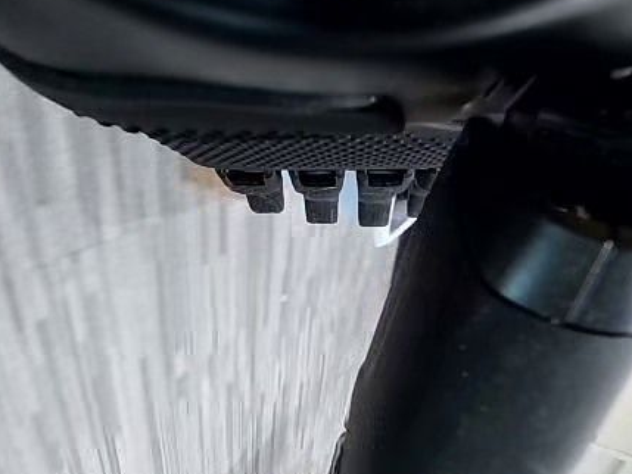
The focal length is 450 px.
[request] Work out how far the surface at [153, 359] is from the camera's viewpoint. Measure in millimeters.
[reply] 1156 millimeters
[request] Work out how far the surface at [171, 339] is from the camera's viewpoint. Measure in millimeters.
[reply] 1200 millimeters
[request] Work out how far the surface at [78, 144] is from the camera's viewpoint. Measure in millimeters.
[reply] 826 millimeters
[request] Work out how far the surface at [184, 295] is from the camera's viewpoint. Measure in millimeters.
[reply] 1201 millimeters
